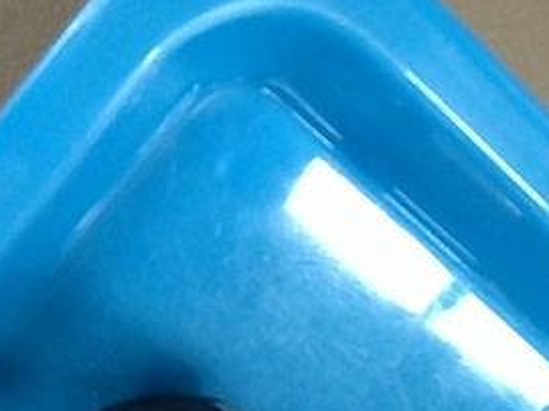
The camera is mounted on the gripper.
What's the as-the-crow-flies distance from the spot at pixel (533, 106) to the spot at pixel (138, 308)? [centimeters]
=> 7.8 centimeters
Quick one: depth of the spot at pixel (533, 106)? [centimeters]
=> 12.9 centimeters
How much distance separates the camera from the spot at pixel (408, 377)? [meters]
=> 0.162 meters
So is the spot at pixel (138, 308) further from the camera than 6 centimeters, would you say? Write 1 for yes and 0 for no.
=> 1
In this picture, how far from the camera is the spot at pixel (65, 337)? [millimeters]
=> 145 millimeters
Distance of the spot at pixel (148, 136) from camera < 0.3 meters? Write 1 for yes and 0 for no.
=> 1
